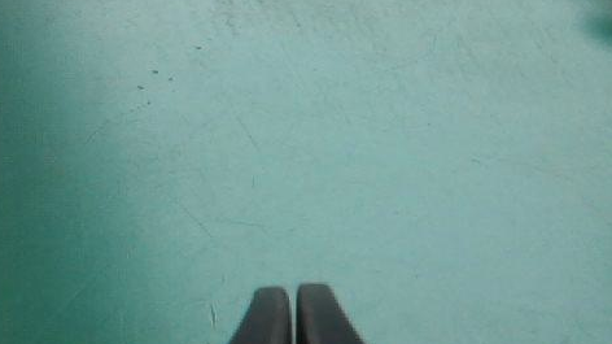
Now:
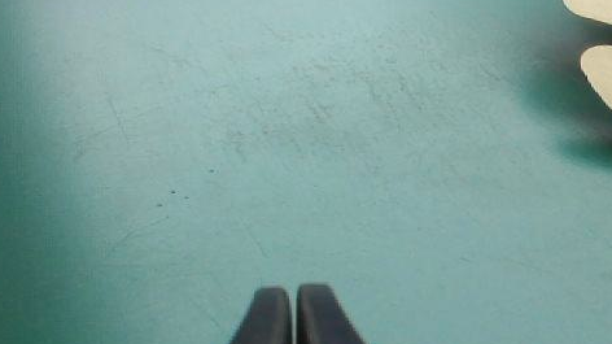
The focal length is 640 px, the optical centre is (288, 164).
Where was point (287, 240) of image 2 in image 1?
[282, 134]
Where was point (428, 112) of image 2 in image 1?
out of view
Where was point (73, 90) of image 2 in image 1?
out of view
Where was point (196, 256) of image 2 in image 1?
[182, 150]
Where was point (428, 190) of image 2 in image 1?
[441, 78]
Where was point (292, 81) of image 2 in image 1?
out of view
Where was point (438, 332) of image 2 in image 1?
[443, 245]
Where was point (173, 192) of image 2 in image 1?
[155, 72]
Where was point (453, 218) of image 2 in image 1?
[467, 113]
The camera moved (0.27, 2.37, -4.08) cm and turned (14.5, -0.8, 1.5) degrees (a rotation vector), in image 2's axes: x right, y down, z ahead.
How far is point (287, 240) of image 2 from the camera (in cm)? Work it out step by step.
Match in image 1: (282, 134)
Lens distortion: small
Without the rotation = (282, 134) rotated by (-14.5, 0.8, -1.5) degrees = (292, 298)
Parallax in y = 298 - 240 = 58 px
Pixels from centre = 298 - 164 = 134 px
Depth = (focal length * move down - pixels from centre * move ahead) / parallax = (640 * 2.37 - 134 * (-4.08)) / 58 = (1516.8 - (-546.72)) / 58 = 2063.52 / 58 = 35.6 cm
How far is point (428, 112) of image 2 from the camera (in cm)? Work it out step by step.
Match in image 1: out of view, so can't triangulate
Estimated depth ~ 44.9 cm
